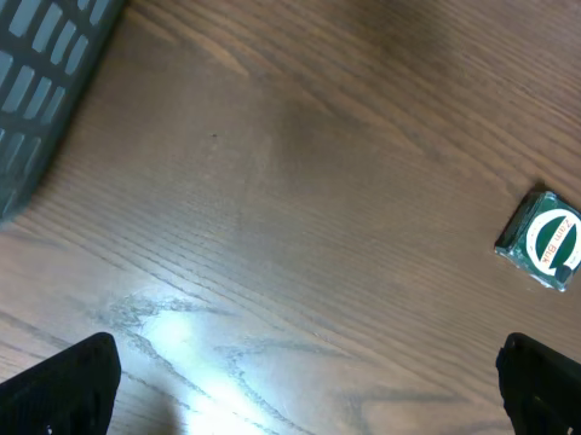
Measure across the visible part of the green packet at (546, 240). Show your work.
True span ≈ 6.4 cm
Edge pixels: (527, 270), (569, 207)
Apparent span = √((569 − 527)² + (270 − 207)²) = 76 px
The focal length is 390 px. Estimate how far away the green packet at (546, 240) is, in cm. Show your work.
Depth = focal length × true span / apparent span = 390 × 6.4 / 76 = 32.8 cm
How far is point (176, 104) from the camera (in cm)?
30.9
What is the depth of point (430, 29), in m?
0.33
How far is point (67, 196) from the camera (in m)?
0.30
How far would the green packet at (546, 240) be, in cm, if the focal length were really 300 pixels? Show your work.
Depth = focal length × true span / apparent span = 300 × 6.4 / 76 = 25.3 cm
